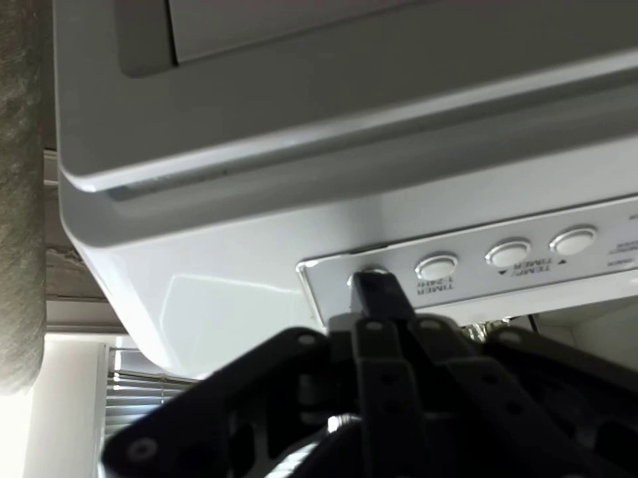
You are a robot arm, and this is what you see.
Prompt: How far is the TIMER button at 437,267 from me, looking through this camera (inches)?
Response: Approximately 7.1 inches.

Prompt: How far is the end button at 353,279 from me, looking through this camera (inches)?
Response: Approximately 6.6 inches.

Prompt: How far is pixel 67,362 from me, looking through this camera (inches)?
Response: Approximately 41.6 inches.

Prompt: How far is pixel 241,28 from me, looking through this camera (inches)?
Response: Approximately 6.0 inches.

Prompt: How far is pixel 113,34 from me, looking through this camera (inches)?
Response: Approximately 6.2 inches.

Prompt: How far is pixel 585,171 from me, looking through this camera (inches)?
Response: Approximately 6.1 inches.

